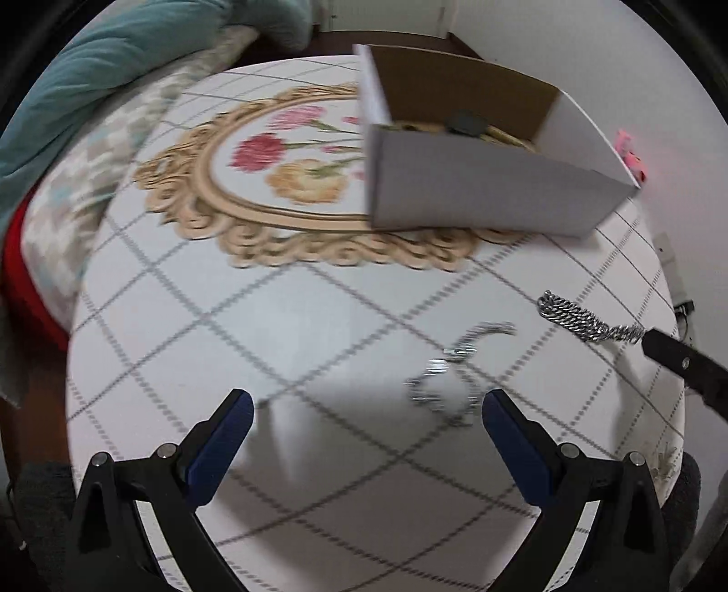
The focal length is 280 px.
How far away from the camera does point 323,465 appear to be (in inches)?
4.67

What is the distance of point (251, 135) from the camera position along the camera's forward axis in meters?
0.185

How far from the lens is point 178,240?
0.152 metres

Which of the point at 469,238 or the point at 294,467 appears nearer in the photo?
the point at 294,467

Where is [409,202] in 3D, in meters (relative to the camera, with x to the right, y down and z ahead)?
(0.023, -0.056, 0.139)

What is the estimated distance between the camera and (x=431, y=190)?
5.09 inches

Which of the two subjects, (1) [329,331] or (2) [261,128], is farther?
(2) [261,128]

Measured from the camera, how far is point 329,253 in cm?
15.3

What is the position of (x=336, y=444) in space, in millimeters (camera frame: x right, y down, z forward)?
(-14, 64, 122)

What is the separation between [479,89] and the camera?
0.160 metres

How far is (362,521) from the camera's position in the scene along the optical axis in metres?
0.110

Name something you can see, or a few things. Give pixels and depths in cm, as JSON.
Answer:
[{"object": "round table", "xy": [319, 328], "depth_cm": 14.0}]

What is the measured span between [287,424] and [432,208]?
135 mm

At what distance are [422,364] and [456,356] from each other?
0.061ft

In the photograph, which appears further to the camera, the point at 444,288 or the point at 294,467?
the point at 444,288

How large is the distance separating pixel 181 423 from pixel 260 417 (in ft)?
0.161

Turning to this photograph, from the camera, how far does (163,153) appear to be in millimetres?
181

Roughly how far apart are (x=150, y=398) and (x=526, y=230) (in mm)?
262
